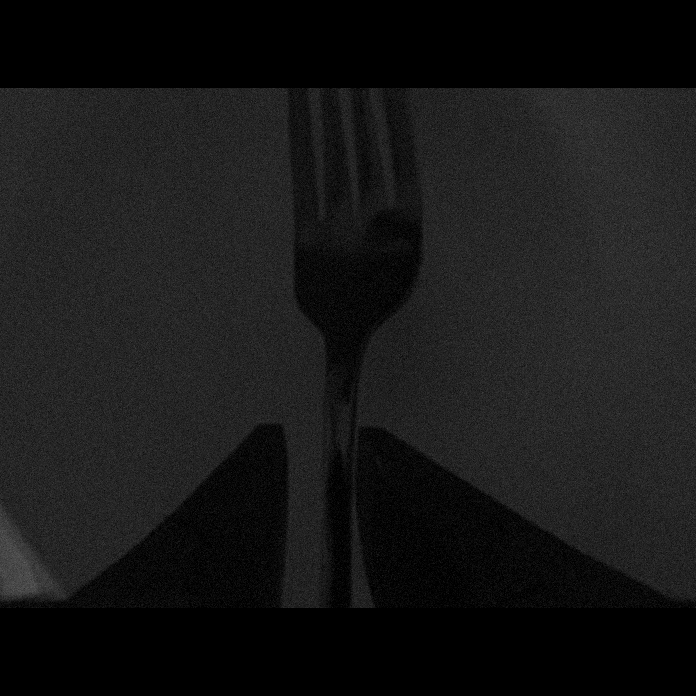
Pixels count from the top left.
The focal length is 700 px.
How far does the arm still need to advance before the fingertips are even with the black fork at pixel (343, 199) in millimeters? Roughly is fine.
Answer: Approximately 34 mm
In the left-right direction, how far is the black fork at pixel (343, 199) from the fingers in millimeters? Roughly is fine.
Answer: Right by 5 mm
